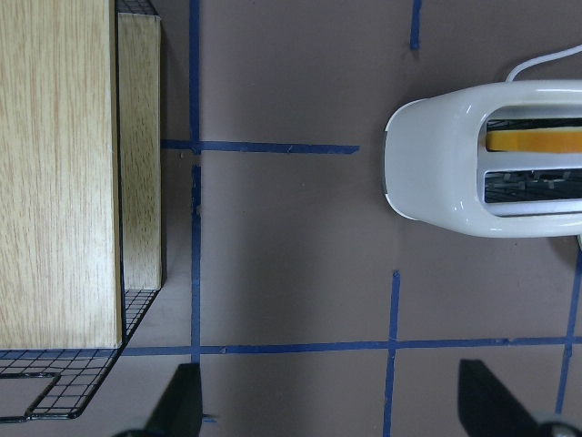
Operator: between the surface at <267, 419> and the surface at <271, 57> which is further from camera
Robot: The surface at <267, 419>
Operator: The surface at <289, 65> is how far from the surface at <271, 57>? Answer in cm. No need to be exact. Spell it out.
Robot: Two centimetres
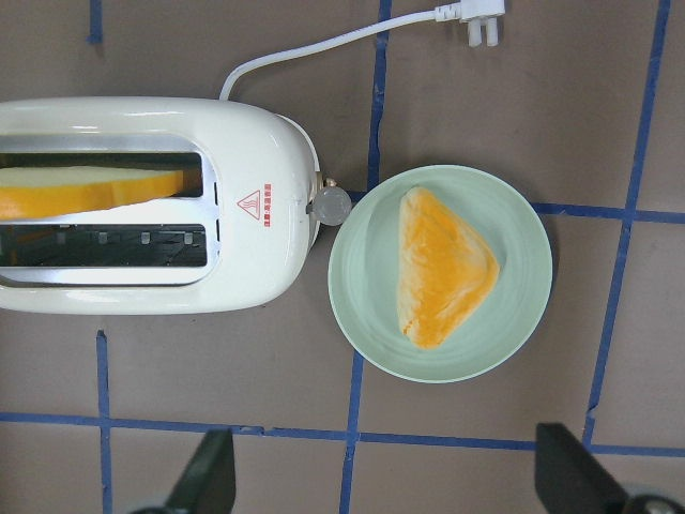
Operator: between the surface at <198, 142> and the surface at <163, 53> which is further from camera
Robot: The surface at <163, 53>
Operator: The surface at <163, 53> is how far from the surface at <561, 353>? Answer in cm. No need to be exact. Spell it out.
Robot: Forty-five centimetres
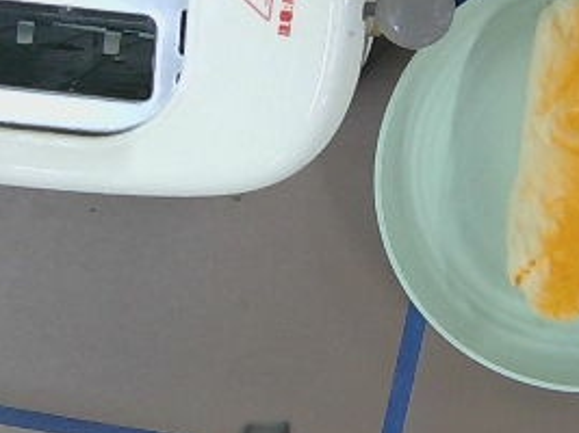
Operator: between the surface at <29, 66> and the surface at <556, 256> which is further from camera
Robot: The surface at <556, 256>
Operator: The surface at <20, 53> is how far from the surface at <124, 234>? Answer in cm. No need to be exact. Spell it out.
Robot: Fifteen centimetres
